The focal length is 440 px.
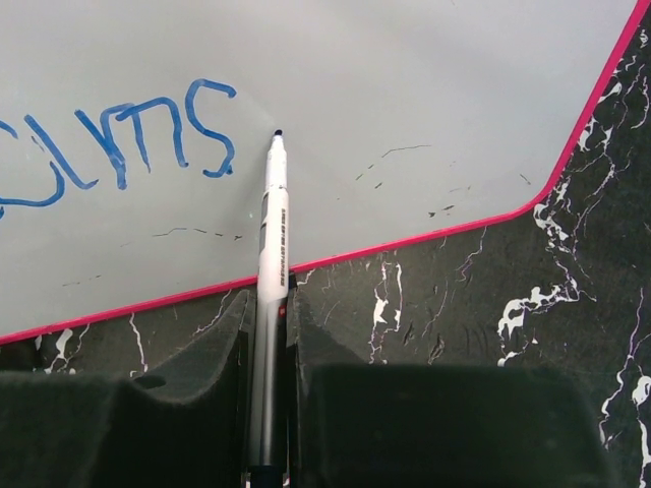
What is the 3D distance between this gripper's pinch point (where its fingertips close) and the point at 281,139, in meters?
0.069

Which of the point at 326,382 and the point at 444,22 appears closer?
the point at 326,382

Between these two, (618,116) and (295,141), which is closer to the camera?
(295,141)

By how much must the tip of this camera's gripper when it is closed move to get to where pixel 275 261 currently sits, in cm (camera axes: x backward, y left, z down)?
(0.2, -0.1, -1.3)

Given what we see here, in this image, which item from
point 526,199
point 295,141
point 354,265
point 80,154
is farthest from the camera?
point 354,265

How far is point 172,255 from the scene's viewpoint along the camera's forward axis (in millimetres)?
215

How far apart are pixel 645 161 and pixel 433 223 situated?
0.612 feet

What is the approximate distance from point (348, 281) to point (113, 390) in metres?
0.249

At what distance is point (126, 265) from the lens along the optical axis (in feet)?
0.695

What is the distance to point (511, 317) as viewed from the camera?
0.301 m

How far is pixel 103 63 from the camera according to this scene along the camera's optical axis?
13.9cm

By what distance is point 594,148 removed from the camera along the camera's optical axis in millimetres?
320

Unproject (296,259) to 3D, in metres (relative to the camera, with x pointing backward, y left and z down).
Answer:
(-0.244, 0.017, 0.009)

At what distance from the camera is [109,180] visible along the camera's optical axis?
0.173 metres

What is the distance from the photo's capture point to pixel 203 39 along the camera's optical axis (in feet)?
0.470

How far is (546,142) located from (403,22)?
0.362 feet

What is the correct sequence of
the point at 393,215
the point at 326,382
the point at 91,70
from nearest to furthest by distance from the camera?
the point at 326,382 < the point at 91,70 < the point at 393,215

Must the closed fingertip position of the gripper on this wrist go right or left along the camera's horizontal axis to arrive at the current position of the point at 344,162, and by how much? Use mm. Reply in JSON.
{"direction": "right", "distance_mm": 26}

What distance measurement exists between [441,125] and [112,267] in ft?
0.556

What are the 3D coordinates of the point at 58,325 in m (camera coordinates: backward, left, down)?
(-0.231, 0.147, 0.045)

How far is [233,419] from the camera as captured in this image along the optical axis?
0.084 m

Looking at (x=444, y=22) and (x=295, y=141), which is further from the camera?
(x=295, y=141)

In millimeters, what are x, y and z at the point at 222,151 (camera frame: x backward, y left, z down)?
(-179, 43, -38)

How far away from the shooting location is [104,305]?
0.751ft

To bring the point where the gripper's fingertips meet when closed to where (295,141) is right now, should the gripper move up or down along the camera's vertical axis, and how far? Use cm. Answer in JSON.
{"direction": "up", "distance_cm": 6.2}

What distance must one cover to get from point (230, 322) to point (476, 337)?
0.226 meters

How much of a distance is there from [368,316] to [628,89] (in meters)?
0.248
